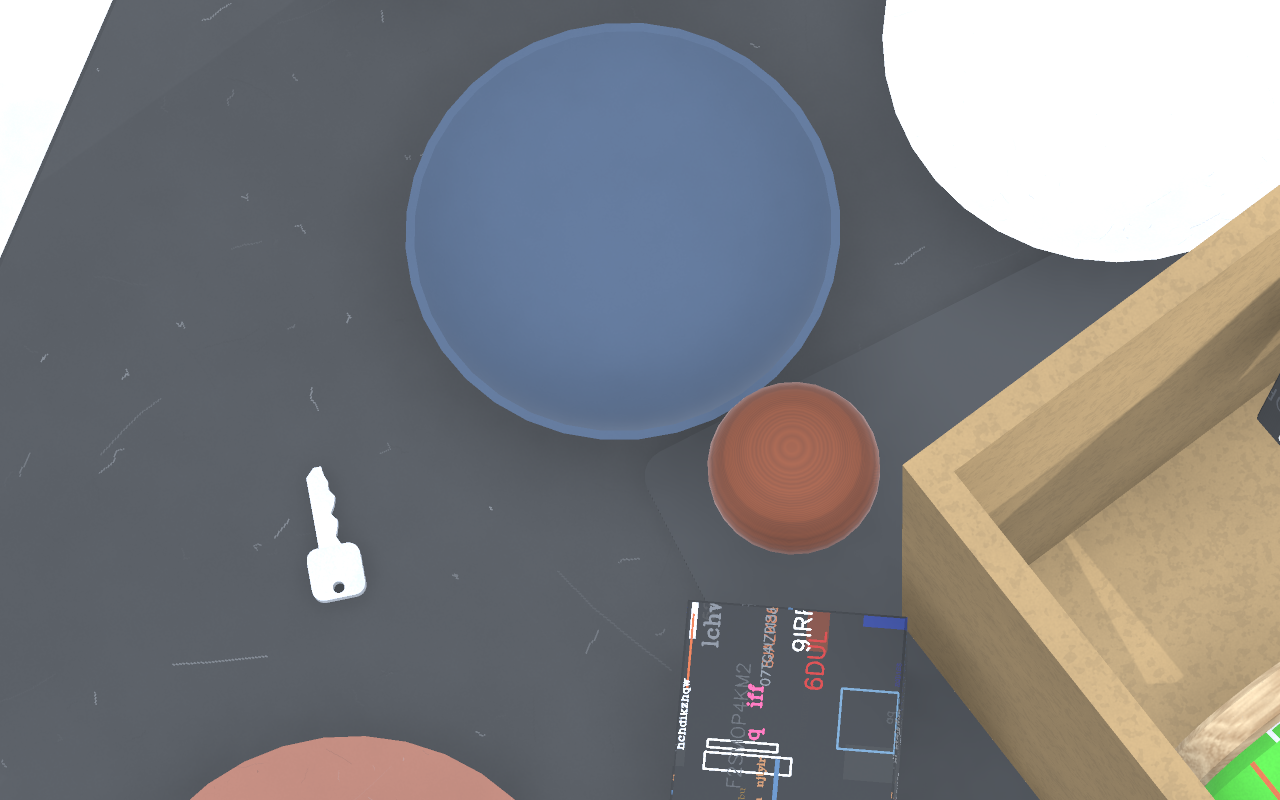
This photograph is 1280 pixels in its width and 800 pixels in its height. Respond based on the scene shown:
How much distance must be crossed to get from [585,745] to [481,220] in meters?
0.183

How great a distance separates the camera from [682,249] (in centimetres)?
146.3

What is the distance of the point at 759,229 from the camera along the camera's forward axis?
146.0 cm

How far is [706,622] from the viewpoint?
1.350 m

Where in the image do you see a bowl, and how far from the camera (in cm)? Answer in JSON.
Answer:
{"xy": [622, 231], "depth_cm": 146.5}

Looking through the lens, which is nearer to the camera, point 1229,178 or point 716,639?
point 716,639

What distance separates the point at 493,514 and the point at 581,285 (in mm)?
84

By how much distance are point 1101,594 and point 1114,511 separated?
2.9cm

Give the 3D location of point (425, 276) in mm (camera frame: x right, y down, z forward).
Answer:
(-72, -41, 1443)

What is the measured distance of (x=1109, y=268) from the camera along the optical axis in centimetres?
145.5

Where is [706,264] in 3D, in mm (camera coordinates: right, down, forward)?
(23, -46, 1461)

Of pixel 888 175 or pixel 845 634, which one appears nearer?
pixel 845 634

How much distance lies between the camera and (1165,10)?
147.2cm

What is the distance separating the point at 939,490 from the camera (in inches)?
47.75

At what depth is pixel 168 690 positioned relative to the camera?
4.718 feet

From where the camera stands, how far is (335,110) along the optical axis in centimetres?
148.7

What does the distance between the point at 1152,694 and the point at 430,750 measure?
9.35 inches
